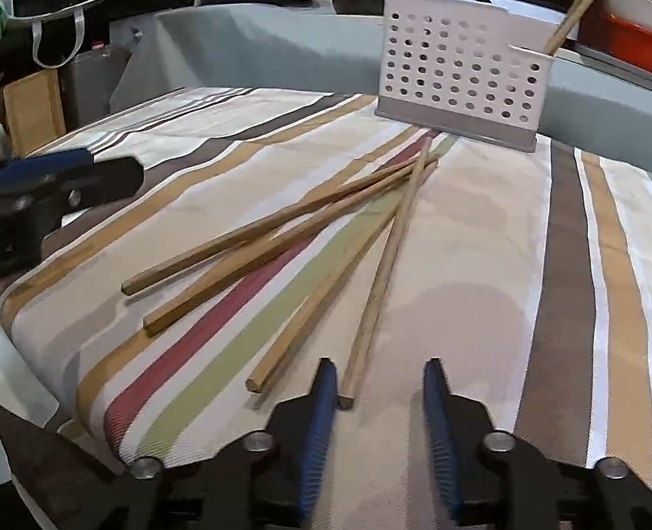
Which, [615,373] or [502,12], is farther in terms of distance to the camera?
[502,12]

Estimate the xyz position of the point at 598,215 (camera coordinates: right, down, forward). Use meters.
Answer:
(0.208, -0.041, 0.236)

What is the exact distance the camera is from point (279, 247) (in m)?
0.20

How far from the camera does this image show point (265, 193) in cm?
24.6

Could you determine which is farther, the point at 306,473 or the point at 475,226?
the point at 475,226

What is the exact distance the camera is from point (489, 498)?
57mm

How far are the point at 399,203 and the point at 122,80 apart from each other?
92.1 centimetres

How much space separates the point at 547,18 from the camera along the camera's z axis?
16.66 inches

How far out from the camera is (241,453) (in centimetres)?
7.3

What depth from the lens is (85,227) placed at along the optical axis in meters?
0.22

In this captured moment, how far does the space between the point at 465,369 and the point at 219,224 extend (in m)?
0.16

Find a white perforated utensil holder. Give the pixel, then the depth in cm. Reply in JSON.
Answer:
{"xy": [461, 71], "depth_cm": 32.9}

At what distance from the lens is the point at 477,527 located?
84mm

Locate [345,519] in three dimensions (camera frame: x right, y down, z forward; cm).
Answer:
(0.3, 7.3, 9.1)

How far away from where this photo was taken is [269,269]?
18.3 cm

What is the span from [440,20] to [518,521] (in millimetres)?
399

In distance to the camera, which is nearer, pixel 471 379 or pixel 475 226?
pixel 471 379
